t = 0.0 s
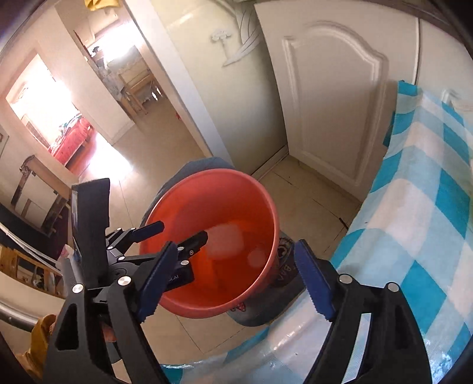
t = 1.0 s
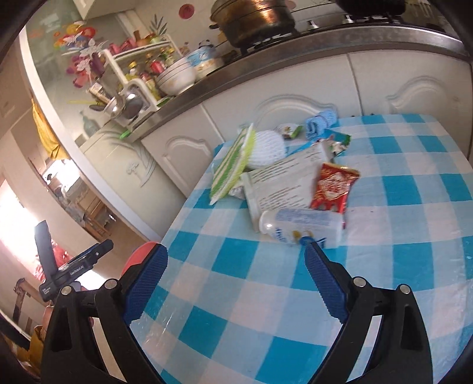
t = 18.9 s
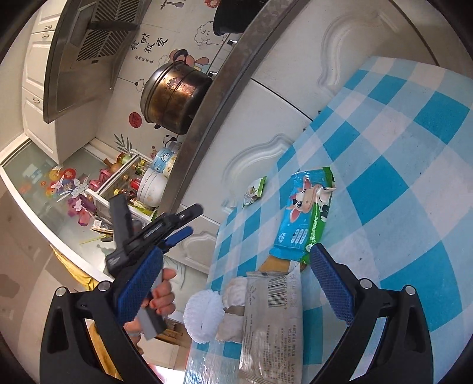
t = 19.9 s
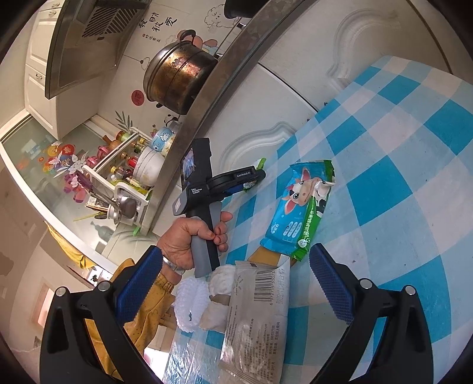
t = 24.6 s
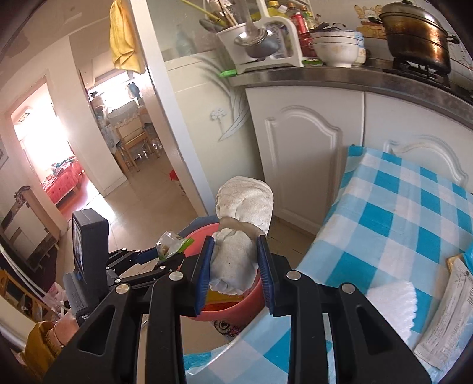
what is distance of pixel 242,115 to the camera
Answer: Depth: 27.7 inches.
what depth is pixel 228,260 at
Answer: Approximately 4.2 inches.
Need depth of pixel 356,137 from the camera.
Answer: Maybe 15.4 inches.
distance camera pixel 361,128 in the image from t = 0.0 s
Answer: Looks like 14.6 inches.
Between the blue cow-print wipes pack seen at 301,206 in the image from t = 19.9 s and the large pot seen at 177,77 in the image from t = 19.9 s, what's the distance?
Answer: Approximately 20.6 inches.
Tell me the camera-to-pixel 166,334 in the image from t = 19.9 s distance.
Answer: That's 74.3 inches.
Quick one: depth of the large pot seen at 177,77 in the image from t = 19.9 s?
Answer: Roughly 17.7 inches.
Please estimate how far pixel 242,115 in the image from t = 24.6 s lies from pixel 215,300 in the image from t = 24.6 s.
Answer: Estimated: 26.5 inches.
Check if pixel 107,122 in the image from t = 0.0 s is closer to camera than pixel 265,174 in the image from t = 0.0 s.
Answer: No.
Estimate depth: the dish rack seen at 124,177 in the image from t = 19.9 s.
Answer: Around 26.1 inches.
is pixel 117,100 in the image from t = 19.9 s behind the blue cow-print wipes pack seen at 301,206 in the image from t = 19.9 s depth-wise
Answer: Yes.
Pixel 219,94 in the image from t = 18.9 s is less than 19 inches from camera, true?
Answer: Yes.
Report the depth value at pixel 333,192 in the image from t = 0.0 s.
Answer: About 28.4 inches.
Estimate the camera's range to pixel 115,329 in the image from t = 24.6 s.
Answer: About 1.5 inches from the camera.
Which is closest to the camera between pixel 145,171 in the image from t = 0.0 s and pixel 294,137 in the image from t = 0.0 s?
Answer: Pixel 294,137 in the image from t = 0.0 s is the nearer one.
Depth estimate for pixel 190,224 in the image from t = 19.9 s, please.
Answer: Somewhere near 10.2 inches.
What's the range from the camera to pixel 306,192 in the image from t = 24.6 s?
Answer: Roughly 26.2 inches from the viewpoint.
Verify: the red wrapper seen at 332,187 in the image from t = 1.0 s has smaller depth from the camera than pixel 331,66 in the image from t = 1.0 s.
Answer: Yes.
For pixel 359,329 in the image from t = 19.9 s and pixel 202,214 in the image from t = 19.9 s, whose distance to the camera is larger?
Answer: That would be pixel 202,214 in the image from t = 19.9 s.
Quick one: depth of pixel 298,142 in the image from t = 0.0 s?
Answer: Maybe 26.2 inches.
